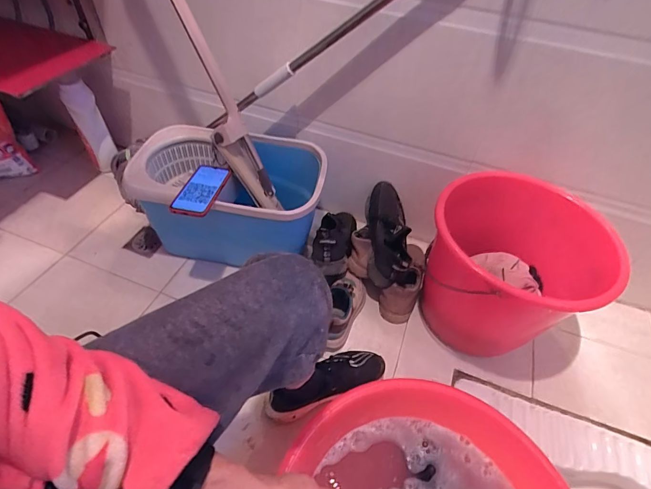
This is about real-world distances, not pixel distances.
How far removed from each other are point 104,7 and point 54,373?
109.8cm

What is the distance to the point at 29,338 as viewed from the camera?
0.29m

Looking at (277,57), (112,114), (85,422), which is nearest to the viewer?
(85,422)

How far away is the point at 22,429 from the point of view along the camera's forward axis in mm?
276

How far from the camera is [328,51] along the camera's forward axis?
0.72 meters

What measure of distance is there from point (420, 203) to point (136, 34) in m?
0.92

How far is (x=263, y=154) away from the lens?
3.308ft

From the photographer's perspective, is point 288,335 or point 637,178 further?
point 637,178

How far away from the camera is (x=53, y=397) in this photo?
0.29 m

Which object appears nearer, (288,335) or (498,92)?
(288,335)

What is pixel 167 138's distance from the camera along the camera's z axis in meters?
0.98

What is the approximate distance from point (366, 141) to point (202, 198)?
0.44 meters

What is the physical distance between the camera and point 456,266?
2.351 ft

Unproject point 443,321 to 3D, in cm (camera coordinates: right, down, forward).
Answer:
(28.1, 18.3, 86.7)

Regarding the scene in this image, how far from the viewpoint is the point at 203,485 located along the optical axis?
33.4 centimetres

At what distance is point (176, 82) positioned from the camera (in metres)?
1.06

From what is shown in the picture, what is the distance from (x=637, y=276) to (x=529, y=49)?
2.362ft

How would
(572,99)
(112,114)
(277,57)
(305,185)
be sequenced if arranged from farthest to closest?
(112,114) → (305,185) → (277,57) → (572,99)

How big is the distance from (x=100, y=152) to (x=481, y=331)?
1238 millimetres

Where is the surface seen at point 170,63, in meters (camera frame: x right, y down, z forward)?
(-0.432, -0.505, 1.017)

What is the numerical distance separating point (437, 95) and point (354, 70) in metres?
0.21

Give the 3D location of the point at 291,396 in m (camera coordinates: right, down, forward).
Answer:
(-0.066, 0.295, 0.705)

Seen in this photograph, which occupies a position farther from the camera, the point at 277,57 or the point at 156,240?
the point at 156,240
